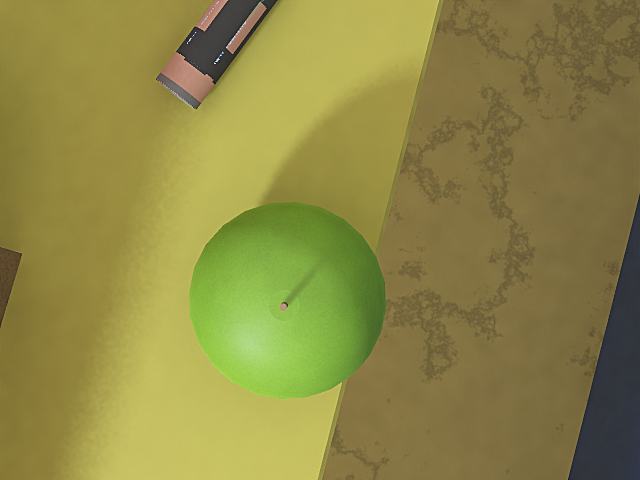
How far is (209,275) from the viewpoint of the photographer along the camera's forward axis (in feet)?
1.084

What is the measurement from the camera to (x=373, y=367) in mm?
1127

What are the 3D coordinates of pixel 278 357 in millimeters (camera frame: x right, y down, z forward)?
(-15, 42, 322)

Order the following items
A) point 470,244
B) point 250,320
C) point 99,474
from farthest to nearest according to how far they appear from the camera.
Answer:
1. point 470,244
2. point 99,474
3. point 250,320

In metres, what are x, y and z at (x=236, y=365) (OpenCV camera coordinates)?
(-0.030, 0.046, 0.329)

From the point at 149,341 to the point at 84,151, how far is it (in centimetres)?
8.7

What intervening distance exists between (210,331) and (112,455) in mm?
97

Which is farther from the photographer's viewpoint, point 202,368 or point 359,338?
point 202,368

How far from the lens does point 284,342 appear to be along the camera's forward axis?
1.050 ft

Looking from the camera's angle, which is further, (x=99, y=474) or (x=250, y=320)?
(x=99, y=474)

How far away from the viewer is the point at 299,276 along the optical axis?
320mm

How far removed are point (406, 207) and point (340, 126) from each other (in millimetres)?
746

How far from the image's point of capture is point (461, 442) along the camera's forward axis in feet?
3.696

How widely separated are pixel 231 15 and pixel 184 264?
0.107 meters

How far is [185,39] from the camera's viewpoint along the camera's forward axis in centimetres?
37.5

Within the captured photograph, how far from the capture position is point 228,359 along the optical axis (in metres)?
0.330

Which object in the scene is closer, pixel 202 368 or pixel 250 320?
pixel 250 320

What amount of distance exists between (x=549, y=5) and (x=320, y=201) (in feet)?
2.761

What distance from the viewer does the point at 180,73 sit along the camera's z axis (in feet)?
1.210

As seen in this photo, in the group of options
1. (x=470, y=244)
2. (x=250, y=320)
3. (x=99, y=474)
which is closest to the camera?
(x=250, y=320)

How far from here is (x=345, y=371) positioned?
336 mm

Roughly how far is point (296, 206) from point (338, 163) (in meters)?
0.055

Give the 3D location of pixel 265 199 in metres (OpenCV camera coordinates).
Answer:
(-0.023, -0.017, 0.389)
